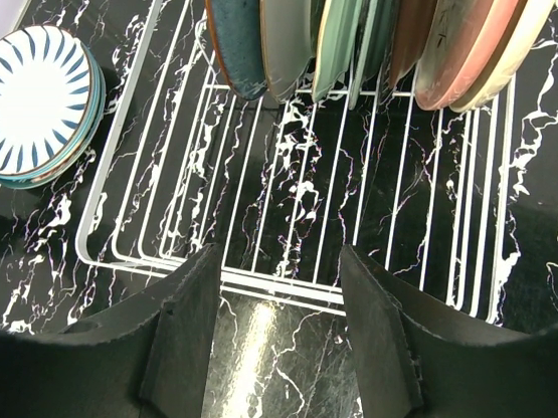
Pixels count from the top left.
Q: Say which is nearer to the lens: the surface at 404,360 or the surface at 543,165.
1: the surface at 404,360 2: the surface at 543,165
A: 1
Q: the surface at 424,17 further from lens than the surface at 301,32
1: No 2: Yes
A: 1
Q: Any idea how far the surface at 301,32 is from the surface at 37,122?
1: 25.6 in 2: 15.1 in 3: 8.9 in 4: 43.5 in
A: 2
Q: distance camera the surface at 479,309
1: 6.7 in 2: 23.9 in 3: 12.7 in
A: 3
Q: Is the surface at 37,122 at less than 40 in from the camera?
1: Yes 2: No
A: 1
Q: Please give distance of the surface at 404,360 from the surface at 543,165.
1: 5.6 in 2: 13.4 in 3: 20.6 in 4: 8.7 in
A: 2
Q: depth from camera for the surface at 126,19
1: 21.2 in 2: 13.3 in
A: 1
Q: What's the as-the-crow-flies distance from the surface at 424,17 to the surface at 126,19?
1: 34.8 in 2: 17.7 in 3: 12.6 in 4: 24.8 in
A: 2
